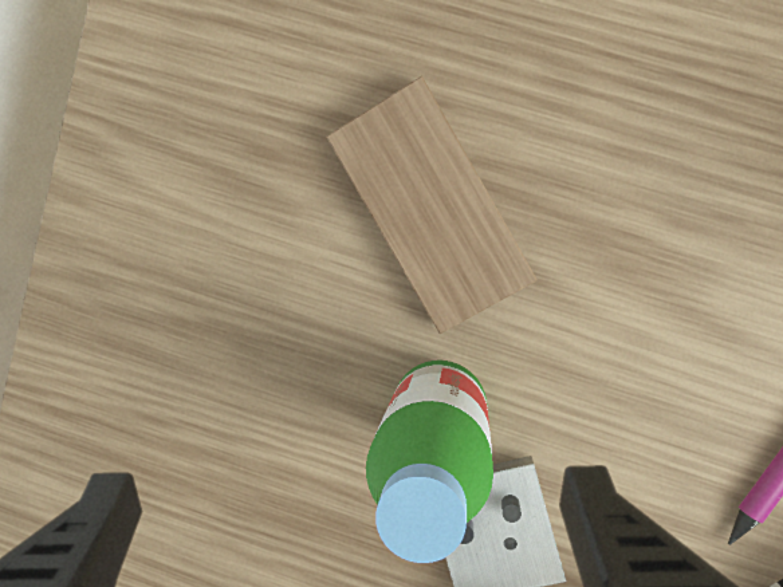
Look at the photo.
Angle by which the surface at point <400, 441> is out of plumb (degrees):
22
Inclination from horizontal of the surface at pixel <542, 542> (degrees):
0
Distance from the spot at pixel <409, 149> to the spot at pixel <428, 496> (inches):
7
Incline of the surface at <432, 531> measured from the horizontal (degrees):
0
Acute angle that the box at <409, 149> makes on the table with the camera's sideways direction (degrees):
60
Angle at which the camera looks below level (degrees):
82
